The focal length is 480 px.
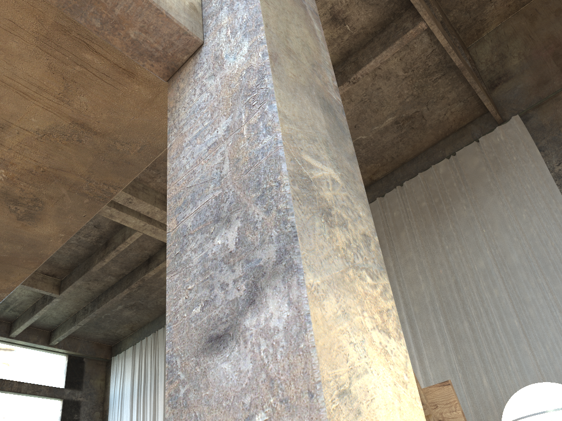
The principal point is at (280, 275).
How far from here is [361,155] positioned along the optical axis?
39.5 feet

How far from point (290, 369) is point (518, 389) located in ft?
28.8

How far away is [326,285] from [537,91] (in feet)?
37.0

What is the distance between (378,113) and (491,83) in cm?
296

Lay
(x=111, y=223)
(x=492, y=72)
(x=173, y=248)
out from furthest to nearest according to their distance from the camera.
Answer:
(x=111, y=223) → (x=492, y=72) → (x=173, y=248)

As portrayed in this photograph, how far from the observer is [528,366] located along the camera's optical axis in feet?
29.0

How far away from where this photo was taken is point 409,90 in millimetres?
10480

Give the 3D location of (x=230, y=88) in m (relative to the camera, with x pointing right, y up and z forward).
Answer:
(-0.23, 0.86, 2.21)

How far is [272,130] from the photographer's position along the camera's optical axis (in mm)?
1875

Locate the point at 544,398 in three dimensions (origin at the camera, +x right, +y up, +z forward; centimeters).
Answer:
(70, -33, 129)

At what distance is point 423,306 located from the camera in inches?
419

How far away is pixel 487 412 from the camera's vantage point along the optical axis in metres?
9.06

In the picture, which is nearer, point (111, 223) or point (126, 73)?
point (126, 73)

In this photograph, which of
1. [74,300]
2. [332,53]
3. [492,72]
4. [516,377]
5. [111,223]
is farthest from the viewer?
[74,300]

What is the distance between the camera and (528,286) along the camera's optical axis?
927cm

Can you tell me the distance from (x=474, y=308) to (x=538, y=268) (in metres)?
1.40

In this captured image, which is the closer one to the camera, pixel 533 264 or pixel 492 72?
pixel 533 264

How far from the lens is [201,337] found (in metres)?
1.77

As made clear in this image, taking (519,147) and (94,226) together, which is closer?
(519,147)

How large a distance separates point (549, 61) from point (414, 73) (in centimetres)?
317

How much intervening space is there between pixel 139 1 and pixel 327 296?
5.87ft

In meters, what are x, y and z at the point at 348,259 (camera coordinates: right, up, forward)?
(0.25, 0.06, 1.82)

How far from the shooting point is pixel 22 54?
3046 mm
